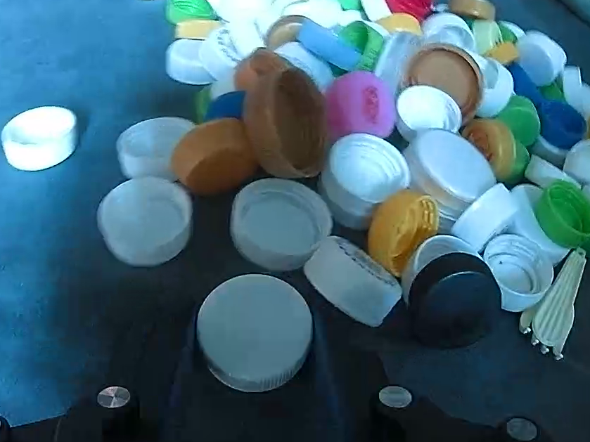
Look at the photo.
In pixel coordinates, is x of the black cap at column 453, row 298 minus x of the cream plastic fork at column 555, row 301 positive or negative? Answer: Negative.
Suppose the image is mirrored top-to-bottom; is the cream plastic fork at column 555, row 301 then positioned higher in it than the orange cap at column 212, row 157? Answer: Yes.
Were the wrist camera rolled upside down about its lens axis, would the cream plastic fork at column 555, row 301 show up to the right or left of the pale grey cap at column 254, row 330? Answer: Left.
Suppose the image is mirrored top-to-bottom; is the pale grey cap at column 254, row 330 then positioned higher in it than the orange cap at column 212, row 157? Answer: Yes.
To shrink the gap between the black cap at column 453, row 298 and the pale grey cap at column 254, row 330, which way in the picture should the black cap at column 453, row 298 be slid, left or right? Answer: Left.
